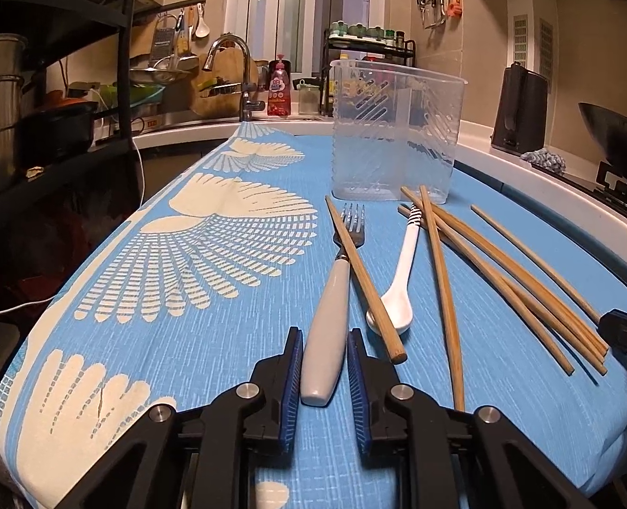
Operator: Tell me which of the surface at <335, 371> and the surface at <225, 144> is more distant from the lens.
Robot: surface at <225, 144>
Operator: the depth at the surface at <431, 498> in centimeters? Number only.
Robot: 3.8
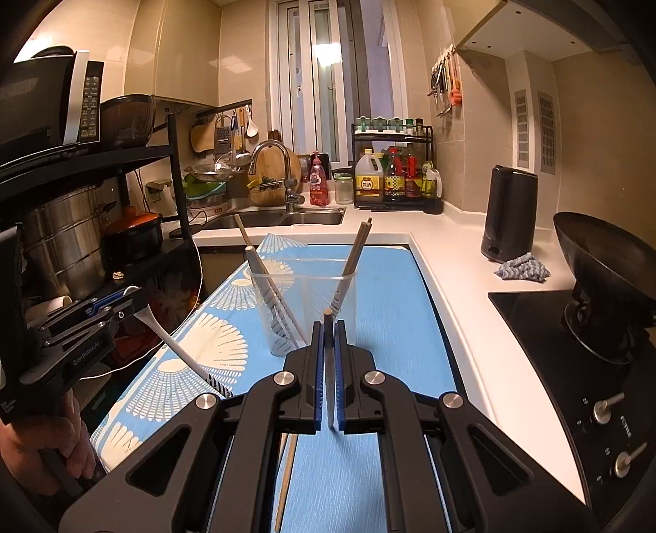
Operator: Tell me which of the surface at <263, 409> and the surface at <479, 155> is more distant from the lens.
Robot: surface at <479, 155>
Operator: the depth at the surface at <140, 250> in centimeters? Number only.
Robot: 68.1
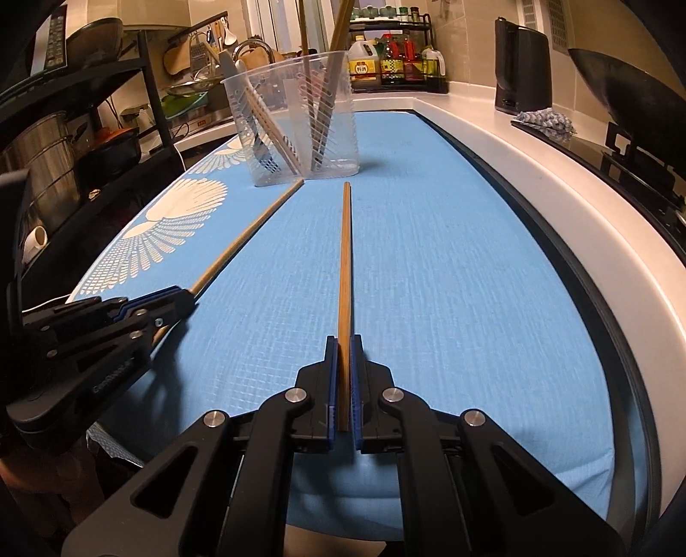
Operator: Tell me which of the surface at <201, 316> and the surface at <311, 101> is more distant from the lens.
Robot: surface at <311, 101>
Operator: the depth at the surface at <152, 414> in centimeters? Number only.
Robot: 10.7
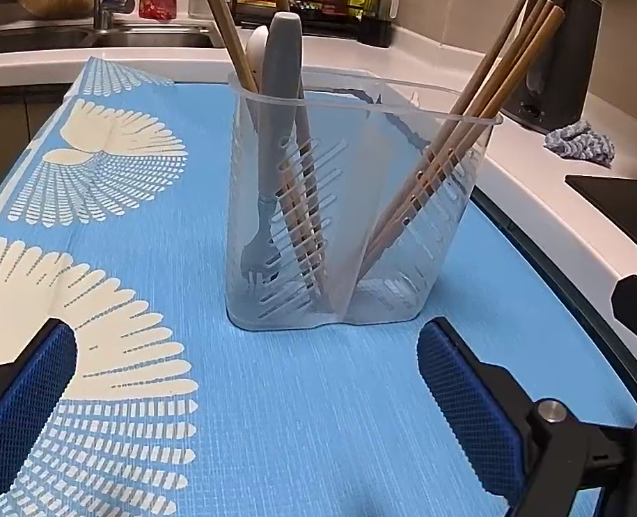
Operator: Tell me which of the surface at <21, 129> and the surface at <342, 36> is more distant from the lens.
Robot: surface at <342, 36>
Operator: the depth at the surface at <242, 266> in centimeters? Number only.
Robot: 24.4
